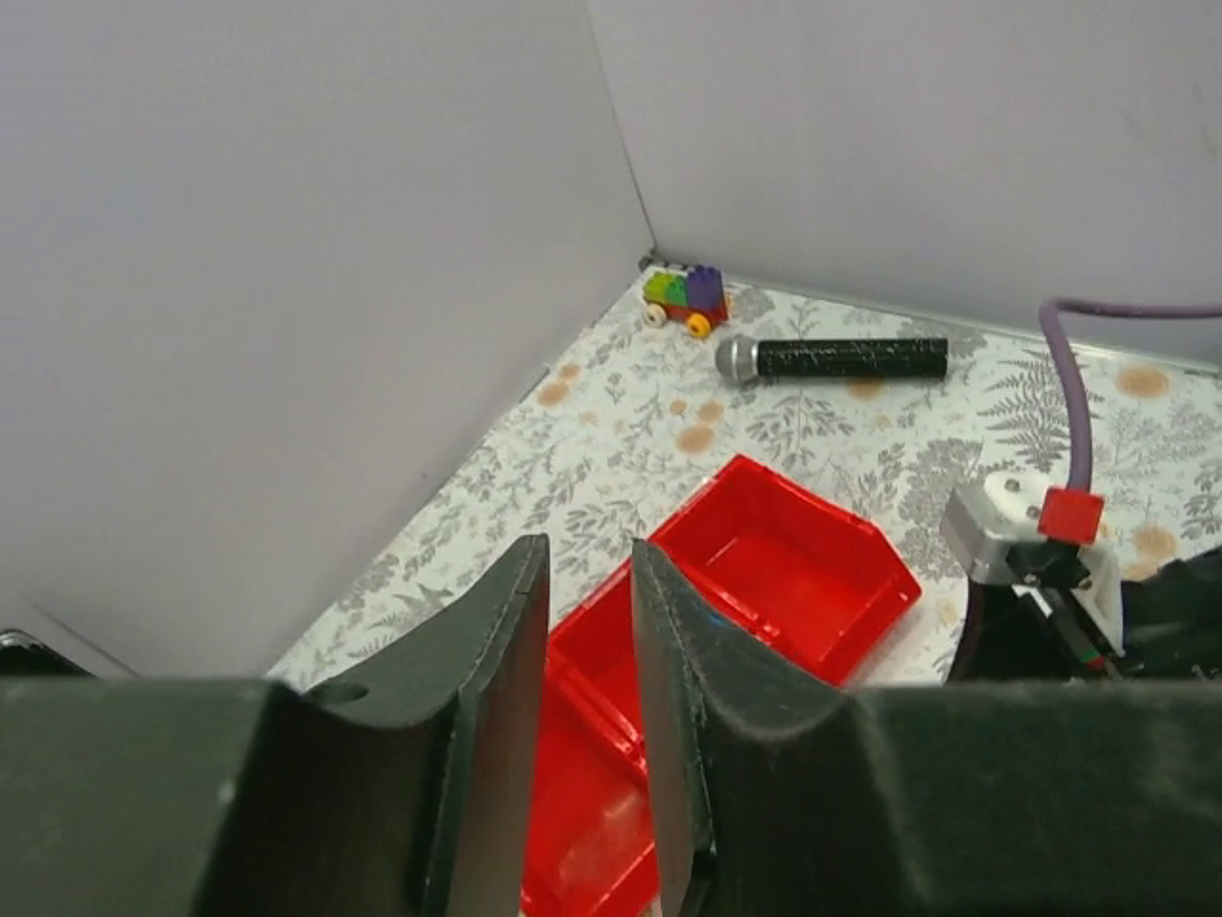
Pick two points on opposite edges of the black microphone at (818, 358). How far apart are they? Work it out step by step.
Actual size ≈ 22.7 cm
Endpoints: (715, 358), (946, 358)
Size in the image = 946 − 715 = 231 px
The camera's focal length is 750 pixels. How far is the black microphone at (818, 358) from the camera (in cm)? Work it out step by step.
Distance = focal length × actual size ÷ size in the image = 750 × 22.7 ÷ 231 = 73.7 cm
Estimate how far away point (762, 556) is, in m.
0.670
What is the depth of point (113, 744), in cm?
3.2
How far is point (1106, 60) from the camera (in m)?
0.576
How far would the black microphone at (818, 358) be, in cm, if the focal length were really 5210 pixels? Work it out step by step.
Distance = focal length × actual size ÷ size in the image = 5210 × 22.7 ÷ 231 = 512.0 cm
